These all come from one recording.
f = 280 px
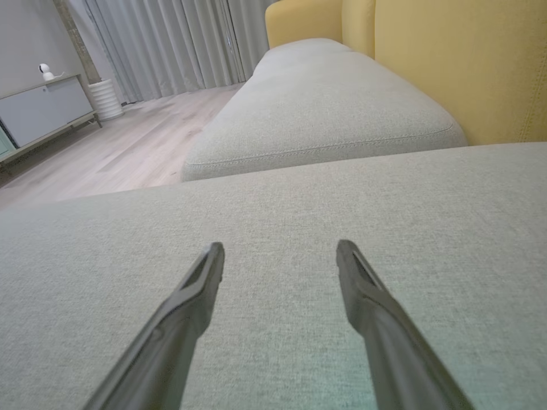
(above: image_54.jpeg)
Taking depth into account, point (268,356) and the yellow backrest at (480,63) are 610 mm apart.
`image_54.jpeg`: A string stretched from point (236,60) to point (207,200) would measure 3527 mm.
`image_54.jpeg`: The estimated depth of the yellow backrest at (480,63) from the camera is 499 mm.
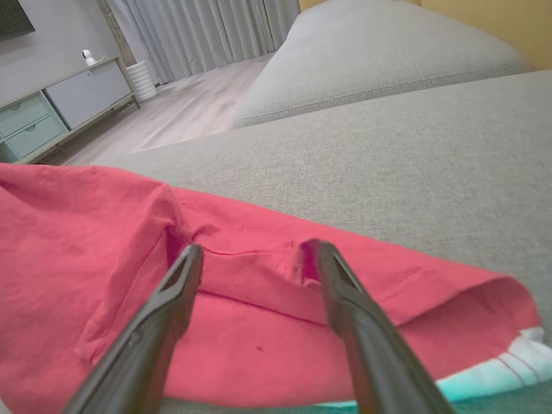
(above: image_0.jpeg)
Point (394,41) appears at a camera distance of 617 mm.
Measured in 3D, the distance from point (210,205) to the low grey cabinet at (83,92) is 2700 mm.
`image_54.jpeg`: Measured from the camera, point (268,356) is 145 mm away.
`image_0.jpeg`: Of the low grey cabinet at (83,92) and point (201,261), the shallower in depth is point (201,261).
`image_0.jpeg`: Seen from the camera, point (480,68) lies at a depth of 489 mm.
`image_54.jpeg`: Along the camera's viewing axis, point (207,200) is 311 mm out.
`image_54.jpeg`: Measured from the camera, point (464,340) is 134 mm away.
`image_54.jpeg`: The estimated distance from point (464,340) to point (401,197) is 139 mm.
